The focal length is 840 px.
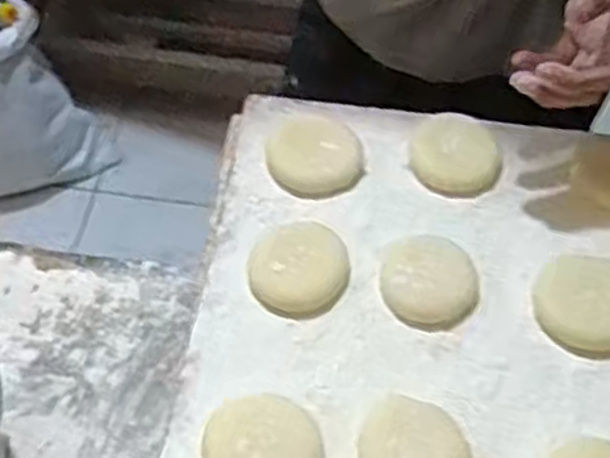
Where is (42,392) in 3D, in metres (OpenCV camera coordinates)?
(-0.187, 0.117, 0.596)

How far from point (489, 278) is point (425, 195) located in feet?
0.256

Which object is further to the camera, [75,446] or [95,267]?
[95,267]

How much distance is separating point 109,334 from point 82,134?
1062 mm

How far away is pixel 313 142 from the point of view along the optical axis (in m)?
0.605

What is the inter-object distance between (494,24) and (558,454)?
415 mm

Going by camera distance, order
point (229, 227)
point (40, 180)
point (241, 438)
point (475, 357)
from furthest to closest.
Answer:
1. point (40, 180)
2. point (229, 227)
3. point (475, 357)
4. point (241, 438)

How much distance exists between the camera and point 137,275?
66.0cm

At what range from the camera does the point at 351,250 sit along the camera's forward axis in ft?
1.885

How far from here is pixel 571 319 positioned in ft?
1.755

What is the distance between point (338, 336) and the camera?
528 mm

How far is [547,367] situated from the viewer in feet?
1.707

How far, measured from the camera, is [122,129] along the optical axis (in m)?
1.663

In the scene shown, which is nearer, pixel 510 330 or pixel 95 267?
pixel 510 330

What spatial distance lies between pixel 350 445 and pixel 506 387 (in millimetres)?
105

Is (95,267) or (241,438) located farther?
(95,267)

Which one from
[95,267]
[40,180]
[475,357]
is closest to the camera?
[475,357]

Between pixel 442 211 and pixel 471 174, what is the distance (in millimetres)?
36

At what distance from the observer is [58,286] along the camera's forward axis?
649 millimetres

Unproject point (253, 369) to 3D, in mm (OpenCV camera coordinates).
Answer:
(-31, 85, 509)

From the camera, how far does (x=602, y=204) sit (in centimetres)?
58.5

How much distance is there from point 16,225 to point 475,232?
1.225 meters

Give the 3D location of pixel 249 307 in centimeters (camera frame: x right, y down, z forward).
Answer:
(-3.6, 5.0, 53.5)
